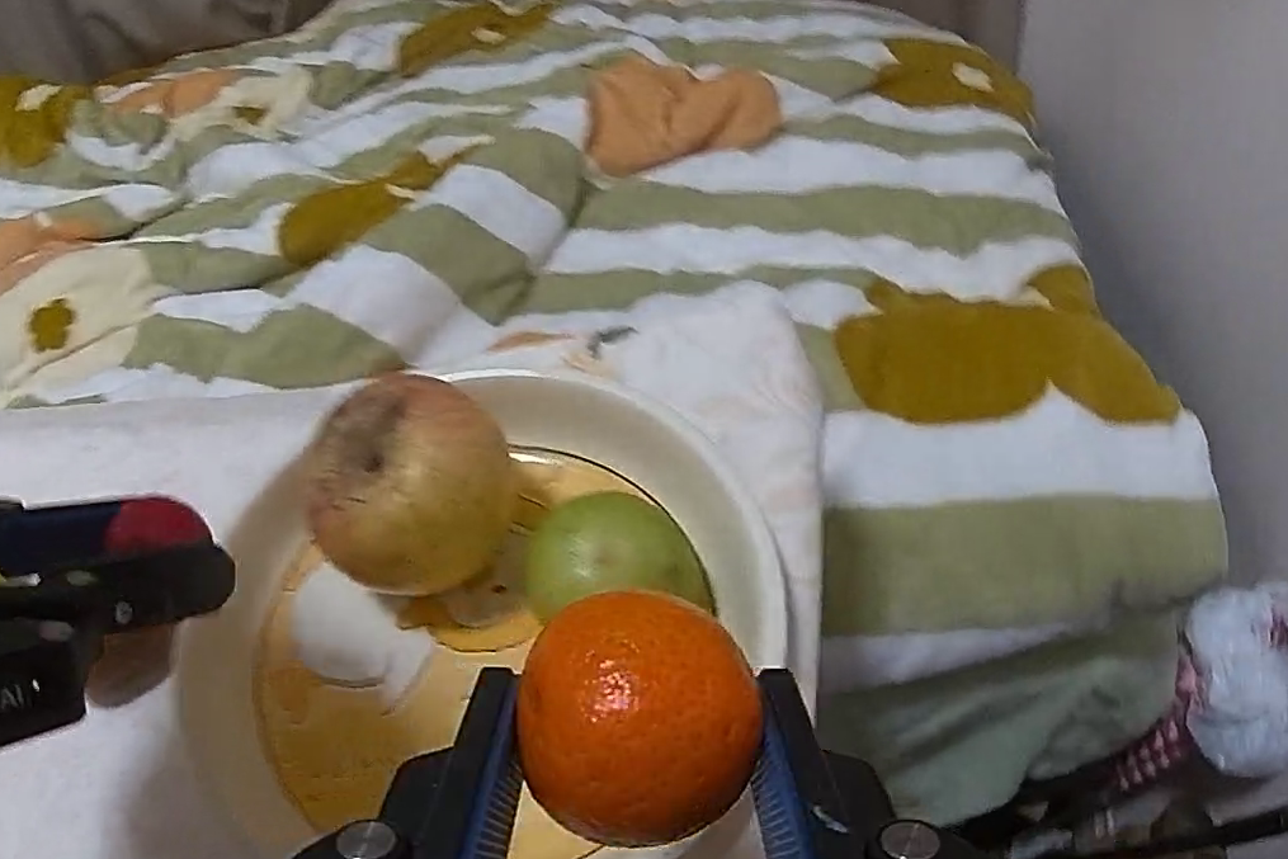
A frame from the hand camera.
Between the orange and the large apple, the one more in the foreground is the orange.
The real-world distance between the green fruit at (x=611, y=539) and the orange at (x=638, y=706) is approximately 5 in.
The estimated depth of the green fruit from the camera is 9 in.
